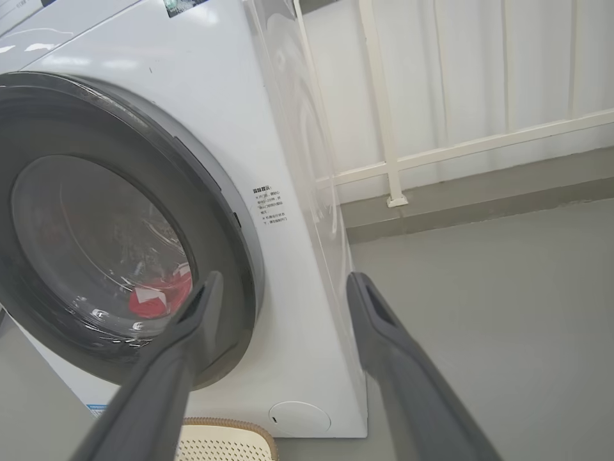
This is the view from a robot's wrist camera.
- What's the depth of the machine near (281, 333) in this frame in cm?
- It's 43.7cm away.
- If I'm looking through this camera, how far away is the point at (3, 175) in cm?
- 35.8cm, roughly.
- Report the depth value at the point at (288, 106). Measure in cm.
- Somewhere near 37.9cm.
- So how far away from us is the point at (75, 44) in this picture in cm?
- Close to 28.6cm.
